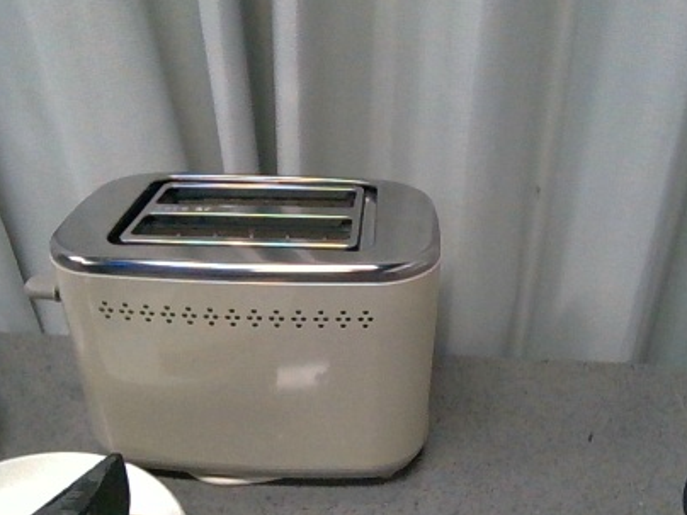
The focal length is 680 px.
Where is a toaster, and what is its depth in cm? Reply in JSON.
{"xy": [252, 313], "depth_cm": 40.9}
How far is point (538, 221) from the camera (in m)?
0.623
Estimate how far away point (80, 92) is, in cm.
54.1
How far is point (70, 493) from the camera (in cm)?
8.7
